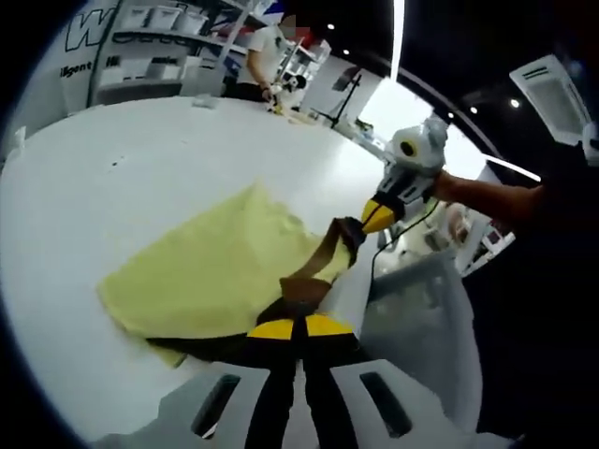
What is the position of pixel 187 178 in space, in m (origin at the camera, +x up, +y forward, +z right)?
(0.098, 0.364, -0.245)

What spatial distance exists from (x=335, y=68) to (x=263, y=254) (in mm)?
5790

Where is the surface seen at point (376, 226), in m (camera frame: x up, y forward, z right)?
(-0.003, 0.256, 0.099)

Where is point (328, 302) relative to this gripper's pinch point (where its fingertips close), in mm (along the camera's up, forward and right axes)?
(-76, 179, 43)

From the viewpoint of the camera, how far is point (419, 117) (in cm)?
413.2

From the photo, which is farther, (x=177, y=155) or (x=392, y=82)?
(x=392, y=82)

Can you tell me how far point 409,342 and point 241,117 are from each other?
1.066 metres

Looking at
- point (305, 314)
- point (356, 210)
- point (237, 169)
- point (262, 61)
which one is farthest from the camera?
point (262, 61)

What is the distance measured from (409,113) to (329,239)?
18.678 ft

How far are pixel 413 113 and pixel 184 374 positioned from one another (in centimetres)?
596.6

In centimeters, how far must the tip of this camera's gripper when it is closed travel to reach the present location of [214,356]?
14.2

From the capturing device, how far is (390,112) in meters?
4.355

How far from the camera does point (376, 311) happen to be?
0.329 meters

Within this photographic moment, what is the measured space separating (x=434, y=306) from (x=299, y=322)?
282mm

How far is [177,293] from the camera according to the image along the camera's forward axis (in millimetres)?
193

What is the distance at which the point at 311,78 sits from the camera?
3.908 meters

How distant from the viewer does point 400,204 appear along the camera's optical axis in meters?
0.250

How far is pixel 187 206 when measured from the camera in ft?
1.018

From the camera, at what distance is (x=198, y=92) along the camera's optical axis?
5.013 feet

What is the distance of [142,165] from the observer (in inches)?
12.61

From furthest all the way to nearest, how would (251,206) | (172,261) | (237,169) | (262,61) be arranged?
(262,61) → (237,169) → (251,206) → (172,261)

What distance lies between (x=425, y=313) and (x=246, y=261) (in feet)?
0.978

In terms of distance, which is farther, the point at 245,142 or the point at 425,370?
the point at 245,142

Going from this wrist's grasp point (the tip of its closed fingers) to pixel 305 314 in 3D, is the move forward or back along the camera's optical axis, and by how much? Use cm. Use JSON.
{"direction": "back", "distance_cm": 2.1}

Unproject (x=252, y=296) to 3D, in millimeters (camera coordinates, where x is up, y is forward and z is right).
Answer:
(-93, 236, -65)

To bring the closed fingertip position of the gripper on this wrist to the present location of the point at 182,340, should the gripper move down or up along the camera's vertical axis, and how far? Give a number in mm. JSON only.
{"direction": "down", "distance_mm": 79}

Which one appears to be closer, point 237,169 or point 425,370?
point 425,370
